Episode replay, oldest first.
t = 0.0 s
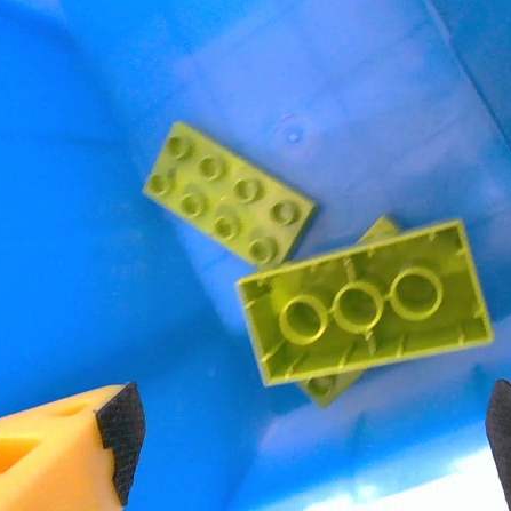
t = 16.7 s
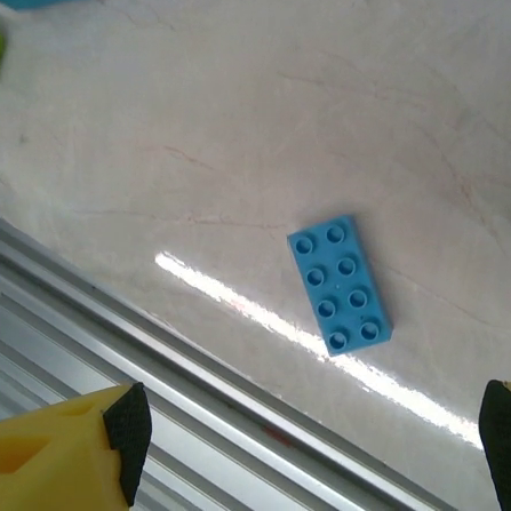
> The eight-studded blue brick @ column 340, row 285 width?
3.3 centimeters
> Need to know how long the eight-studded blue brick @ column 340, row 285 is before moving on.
6.3 centimeters
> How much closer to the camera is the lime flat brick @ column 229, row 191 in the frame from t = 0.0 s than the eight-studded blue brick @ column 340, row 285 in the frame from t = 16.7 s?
4.8 centimeters
